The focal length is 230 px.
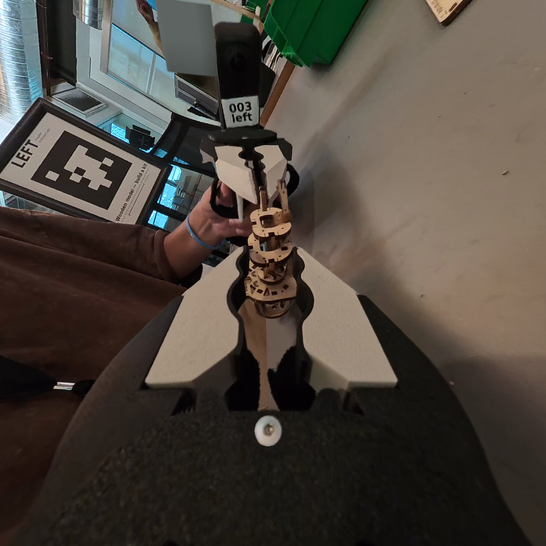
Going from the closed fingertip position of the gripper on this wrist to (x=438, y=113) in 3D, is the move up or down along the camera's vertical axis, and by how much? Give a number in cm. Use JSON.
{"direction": "up", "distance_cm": 8.1}

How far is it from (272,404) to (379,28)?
384 mm

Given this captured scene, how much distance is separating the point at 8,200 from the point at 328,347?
164.93 inches

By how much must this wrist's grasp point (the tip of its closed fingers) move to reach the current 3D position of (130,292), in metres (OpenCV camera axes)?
(-0.204, 0.043, 0.178)

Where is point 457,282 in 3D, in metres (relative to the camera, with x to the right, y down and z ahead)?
(0.079, 0.004, 0.098)

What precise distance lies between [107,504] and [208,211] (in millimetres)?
288

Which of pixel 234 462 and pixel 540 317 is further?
pixel 540 317

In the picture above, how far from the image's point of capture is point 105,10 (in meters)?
3.389

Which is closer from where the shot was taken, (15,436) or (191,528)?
(191,528)

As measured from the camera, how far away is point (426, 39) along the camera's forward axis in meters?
0.169

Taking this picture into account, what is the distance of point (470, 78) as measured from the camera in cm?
12.6

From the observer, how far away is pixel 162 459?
4.5cm

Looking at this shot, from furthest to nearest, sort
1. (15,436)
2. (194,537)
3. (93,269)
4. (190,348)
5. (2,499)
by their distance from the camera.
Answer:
(93,269), (15,436), (2,499), (190,348), (194,537)

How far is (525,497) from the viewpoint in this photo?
0.064 metres

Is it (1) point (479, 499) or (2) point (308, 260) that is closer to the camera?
(1) point (479, 499)

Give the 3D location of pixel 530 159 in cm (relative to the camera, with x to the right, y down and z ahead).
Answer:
(10.1, -4.5, 9.0)

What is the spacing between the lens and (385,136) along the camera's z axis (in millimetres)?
172

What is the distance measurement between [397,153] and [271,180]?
88 mm

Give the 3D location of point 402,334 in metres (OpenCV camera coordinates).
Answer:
(0.043, 0.021, 0.077)

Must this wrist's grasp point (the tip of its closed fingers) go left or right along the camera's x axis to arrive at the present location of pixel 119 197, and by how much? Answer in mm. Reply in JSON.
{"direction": "left", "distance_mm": 394}

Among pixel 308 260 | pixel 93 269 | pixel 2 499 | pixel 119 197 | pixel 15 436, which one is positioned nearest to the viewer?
pixel 308 260

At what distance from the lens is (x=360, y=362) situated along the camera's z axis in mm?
68

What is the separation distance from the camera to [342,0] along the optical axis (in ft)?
0.949

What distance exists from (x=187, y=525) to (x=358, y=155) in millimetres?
230

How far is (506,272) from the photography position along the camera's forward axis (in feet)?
0.278

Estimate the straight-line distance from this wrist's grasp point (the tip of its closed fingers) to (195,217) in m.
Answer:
0.213

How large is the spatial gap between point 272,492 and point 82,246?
430mm
